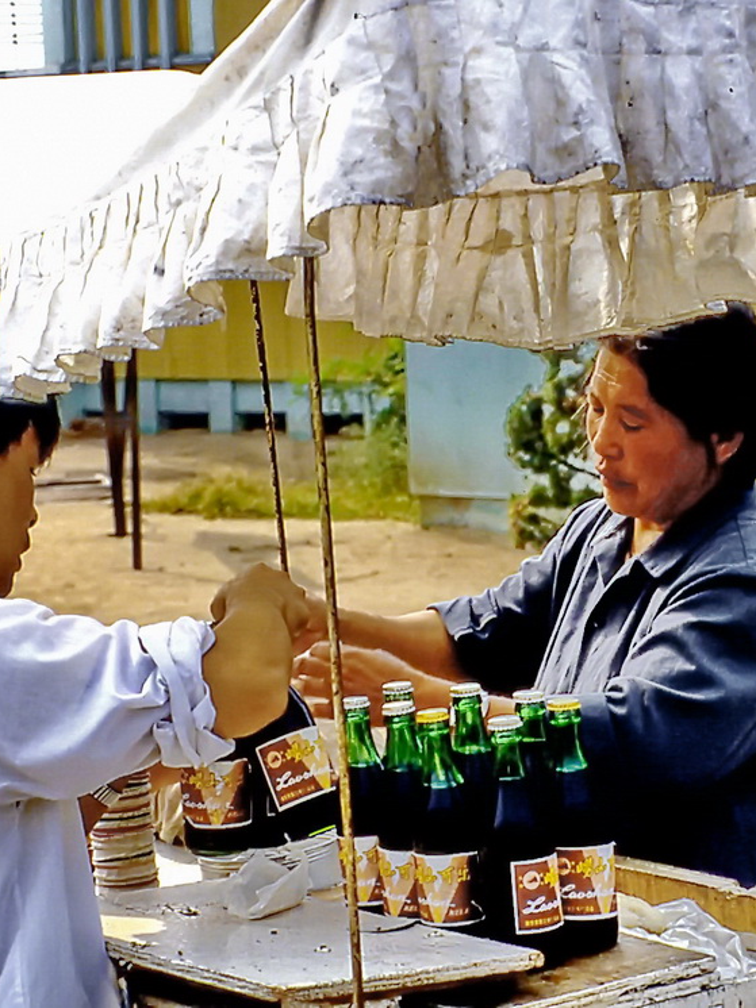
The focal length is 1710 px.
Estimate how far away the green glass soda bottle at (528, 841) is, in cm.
240.0
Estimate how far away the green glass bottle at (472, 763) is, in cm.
255.9
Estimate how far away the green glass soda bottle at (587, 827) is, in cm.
234.0
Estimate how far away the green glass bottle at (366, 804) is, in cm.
262.9
